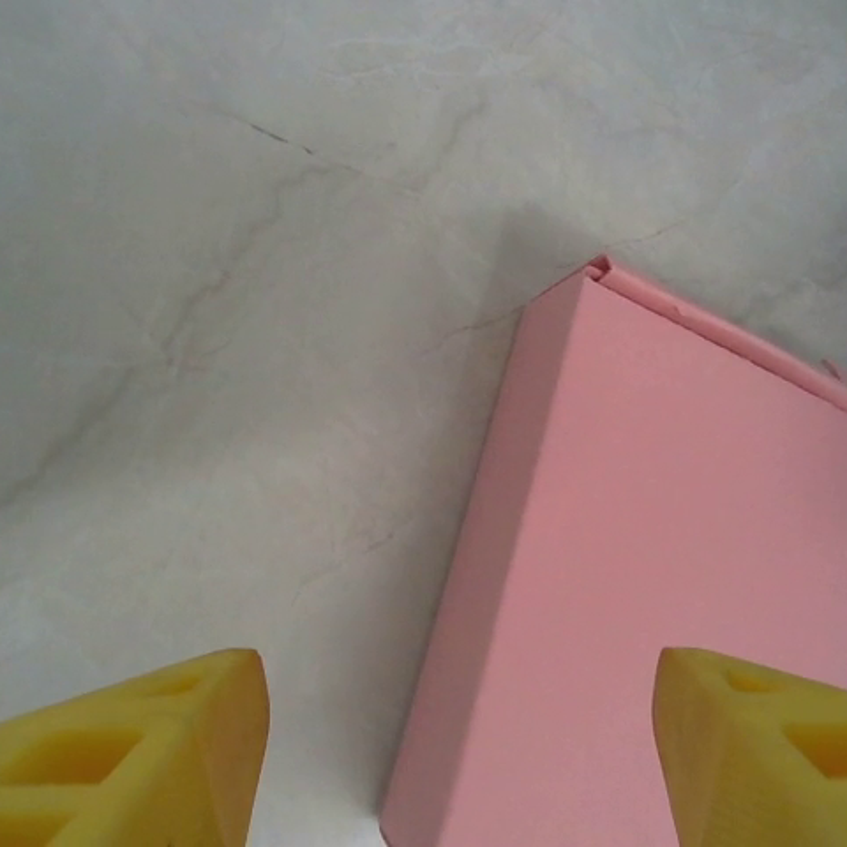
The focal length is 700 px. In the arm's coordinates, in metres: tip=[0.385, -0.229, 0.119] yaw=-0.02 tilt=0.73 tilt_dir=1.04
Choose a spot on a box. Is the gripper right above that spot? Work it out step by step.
Box: pixel (694, 584)
Where the gripper would land: (310, 618)
Offset right in the image ≈ 0.089 m
Offset up in the image ≈ 0.008 m
Image right, in the arm's axes = (cos(yaw), sin(yaw)) = (cos(-0.02), sin(-0.02)) = (1.000, -0.020)
Image up, in the arm's axes = (-sin(yaw), cos(yaw)) = (0.020, 1.000)
Move = offset right * image right + offset up * image up = 0.089 * (1.000, -0.020) + 0.008 * (0.020, 1.000) = (0.089, 0.006) m
Target = tip + move = (0.385, -0.229) + (0.089, 0.006) = (0.474, -0.223) m
Length of the move = sqrt(0.089^2 + 0.006^2) = 0.089 m
Lined up (within 0.02 m)? 0.089 >= 0.02, so no
